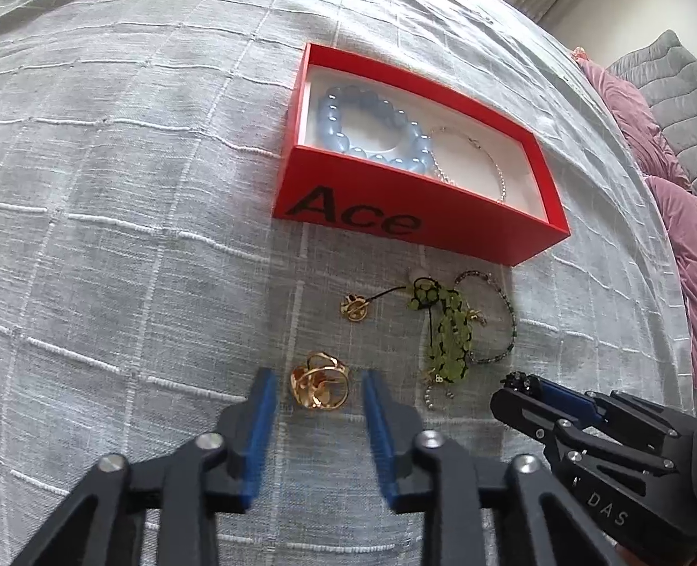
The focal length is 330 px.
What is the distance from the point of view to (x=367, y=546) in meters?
0.128

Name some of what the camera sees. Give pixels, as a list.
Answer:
- gold ring [320,386]

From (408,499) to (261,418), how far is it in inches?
1.85

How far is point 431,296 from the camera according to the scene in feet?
0.588

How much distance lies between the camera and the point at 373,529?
0.435 feet

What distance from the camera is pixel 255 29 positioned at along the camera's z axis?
228 millimetres

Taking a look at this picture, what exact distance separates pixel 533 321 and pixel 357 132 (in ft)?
0.593

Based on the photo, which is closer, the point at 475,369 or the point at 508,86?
the point at 475,369

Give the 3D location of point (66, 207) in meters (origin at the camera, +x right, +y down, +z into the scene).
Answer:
(-0.151, -0.044, 0.128)

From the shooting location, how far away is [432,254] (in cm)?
20.1

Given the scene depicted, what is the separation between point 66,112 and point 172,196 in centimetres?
12.3

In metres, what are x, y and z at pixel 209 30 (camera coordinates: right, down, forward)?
(-0.114, -0.225, 0.208)

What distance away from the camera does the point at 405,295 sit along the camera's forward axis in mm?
184

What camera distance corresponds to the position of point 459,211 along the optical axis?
0.164 meters

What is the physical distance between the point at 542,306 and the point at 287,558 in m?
0.244

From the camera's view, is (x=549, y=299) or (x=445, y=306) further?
(x=549, y=299)

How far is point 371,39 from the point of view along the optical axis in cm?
26.0

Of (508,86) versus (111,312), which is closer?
(111,312)
